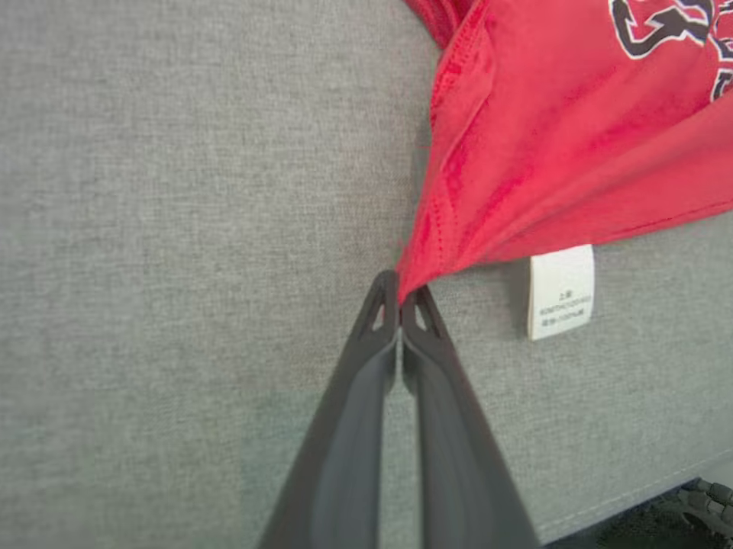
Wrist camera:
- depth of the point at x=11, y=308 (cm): 11
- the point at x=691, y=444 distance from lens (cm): 16
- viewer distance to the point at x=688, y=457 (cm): 16
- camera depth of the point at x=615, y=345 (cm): 15
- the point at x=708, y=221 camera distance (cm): 17
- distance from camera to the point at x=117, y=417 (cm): 11
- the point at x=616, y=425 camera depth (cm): 15
